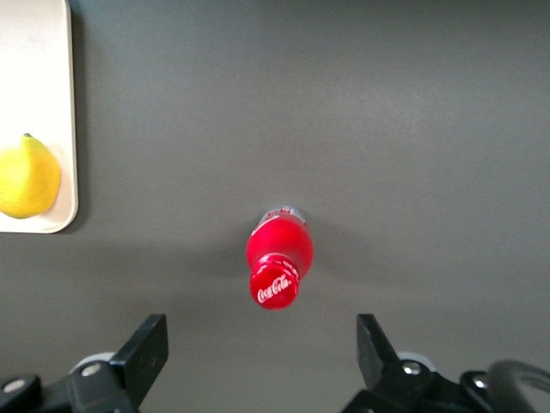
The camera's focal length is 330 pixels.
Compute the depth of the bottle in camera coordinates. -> 21.7 centimetres
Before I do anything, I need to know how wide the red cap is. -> 2.7 centimetres
